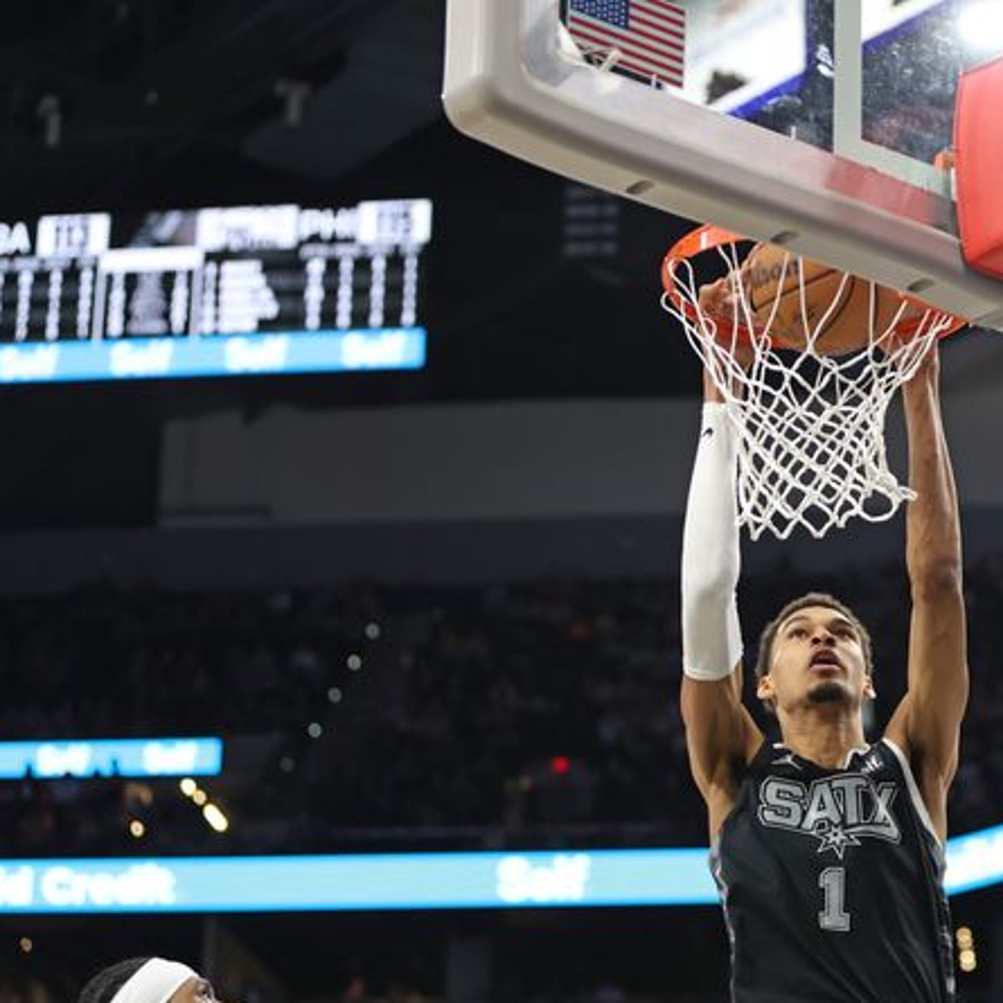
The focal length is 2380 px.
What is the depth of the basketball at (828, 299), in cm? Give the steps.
Endpoints: (748, 256), (918, 316)
Real span ≈ 33.9 cm
Apparent span = √((918 − 748)² + (316 − 256)²) = 180 px
Distance = focal length × real span ÷ apparent span = 2380 × 33.9 ÷ 180 = 448.2 cm
